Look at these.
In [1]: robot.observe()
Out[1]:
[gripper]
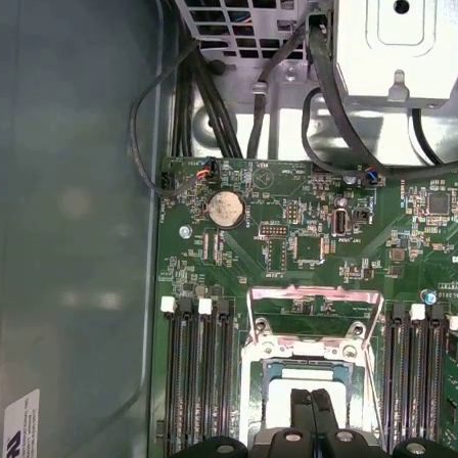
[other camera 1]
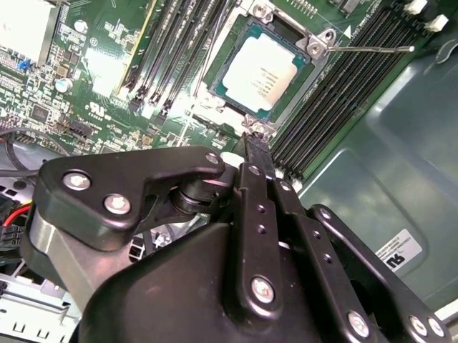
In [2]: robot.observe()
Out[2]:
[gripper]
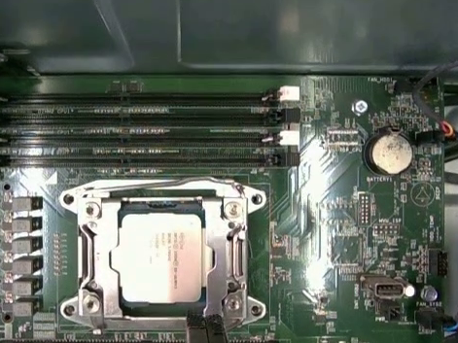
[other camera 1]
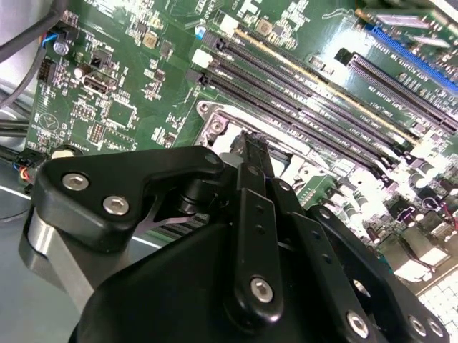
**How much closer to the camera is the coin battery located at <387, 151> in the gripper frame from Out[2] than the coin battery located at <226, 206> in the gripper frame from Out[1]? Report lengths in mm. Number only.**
43

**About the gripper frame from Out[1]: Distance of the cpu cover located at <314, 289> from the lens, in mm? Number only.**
233

